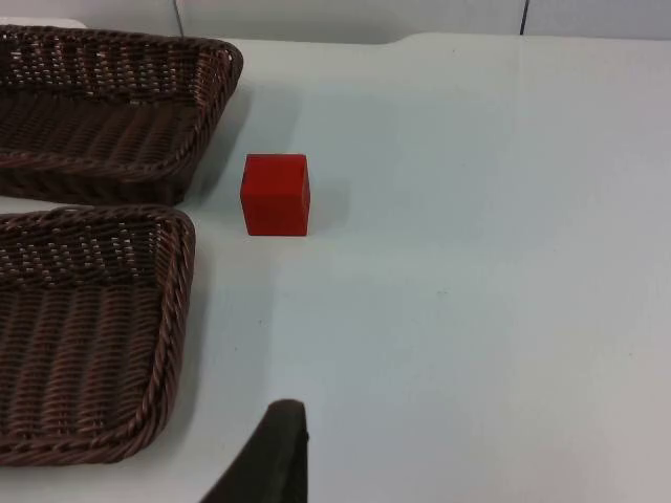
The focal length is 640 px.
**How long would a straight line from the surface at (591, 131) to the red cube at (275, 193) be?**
311 mm

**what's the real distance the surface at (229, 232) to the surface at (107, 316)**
122 mm

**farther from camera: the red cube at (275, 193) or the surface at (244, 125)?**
The surface at (244, 125)

